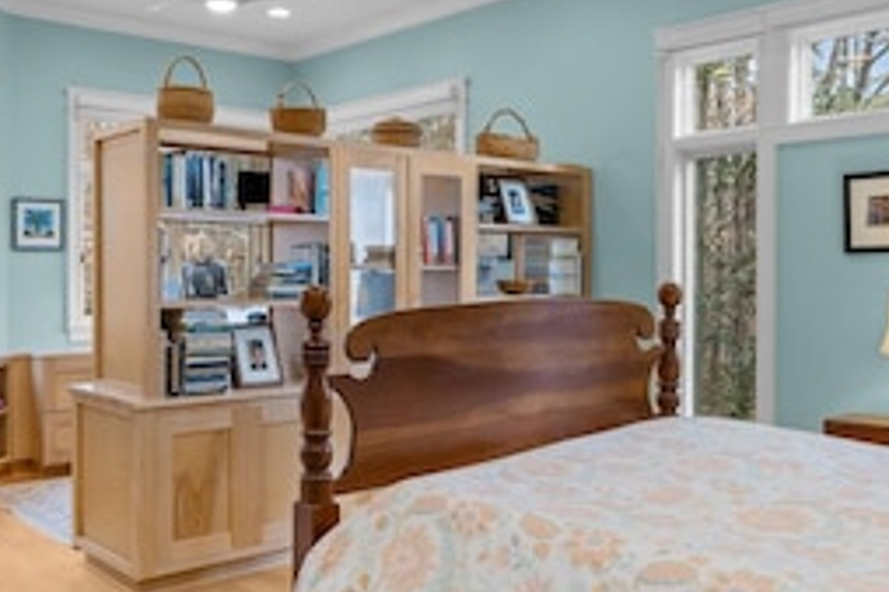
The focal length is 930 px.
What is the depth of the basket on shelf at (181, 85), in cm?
396.4
